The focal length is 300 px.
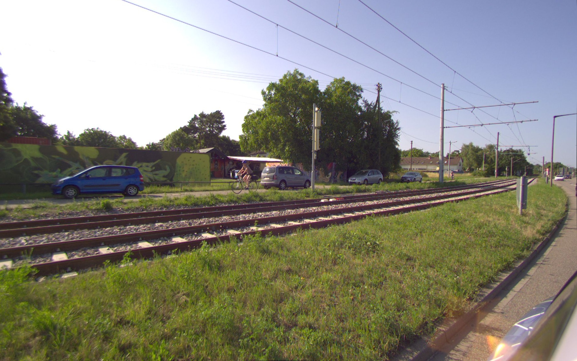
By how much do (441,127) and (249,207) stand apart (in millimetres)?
26625

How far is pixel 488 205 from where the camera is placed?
32.9ft

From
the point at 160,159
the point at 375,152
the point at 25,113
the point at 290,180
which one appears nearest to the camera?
the point at 290,180

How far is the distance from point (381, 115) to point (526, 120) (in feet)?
47.5

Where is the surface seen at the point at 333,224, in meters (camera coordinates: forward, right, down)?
(7.44, 1.21, 1.13)

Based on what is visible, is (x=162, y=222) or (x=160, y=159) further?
(x=160, y=159)

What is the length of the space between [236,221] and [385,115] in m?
34.3

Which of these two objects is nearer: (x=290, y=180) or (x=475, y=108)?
(x=290, y=180)

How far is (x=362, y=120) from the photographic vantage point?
35.1 m

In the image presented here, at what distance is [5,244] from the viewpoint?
524 cm

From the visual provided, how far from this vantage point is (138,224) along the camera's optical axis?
24.4ft

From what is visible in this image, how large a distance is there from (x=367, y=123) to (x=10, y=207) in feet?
109

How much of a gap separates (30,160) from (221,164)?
33.2 m

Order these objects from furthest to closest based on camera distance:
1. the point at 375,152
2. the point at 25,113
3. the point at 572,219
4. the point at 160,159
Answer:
1. the point at 25,113
2. the point at 375,152
3. the point at 160,159
4. the point at 572,219

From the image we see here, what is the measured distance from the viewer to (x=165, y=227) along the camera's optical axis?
6.85 meters

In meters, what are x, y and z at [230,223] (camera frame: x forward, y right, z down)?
(7.20, -1.32, 1.09)

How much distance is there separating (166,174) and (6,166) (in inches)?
393

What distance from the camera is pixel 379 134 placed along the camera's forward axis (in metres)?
35.6

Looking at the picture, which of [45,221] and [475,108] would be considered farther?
[475,108]

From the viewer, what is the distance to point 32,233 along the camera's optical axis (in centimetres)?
612

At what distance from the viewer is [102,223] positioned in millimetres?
6959

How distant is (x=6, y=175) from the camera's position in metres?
19.0

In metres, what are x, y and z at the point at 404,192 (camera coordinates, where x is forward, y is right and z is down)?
(20.49, 8.26, 1.00)
